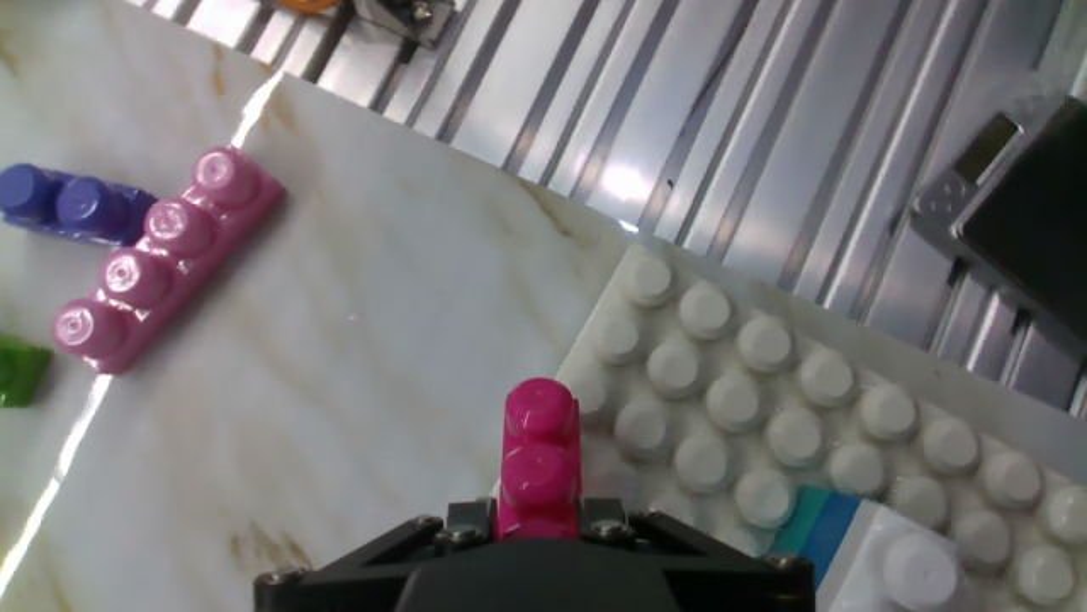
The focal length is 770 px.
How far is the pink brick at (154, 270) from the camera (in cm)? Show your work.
Real span ≈ 11.9 cm
Edge pixels: (80, 354), (253, 162)
Span in the image = √((253 − 80)² + (354 − 162)²) = 258 px
Depth = focal length × real span ÷ span in the image = 770 × 11.9 ÷ 258 = 35.5 cm
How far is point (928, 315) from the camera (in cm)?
40.4
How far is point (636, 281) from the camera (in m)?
0.360
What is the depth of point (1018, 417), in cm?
39.5
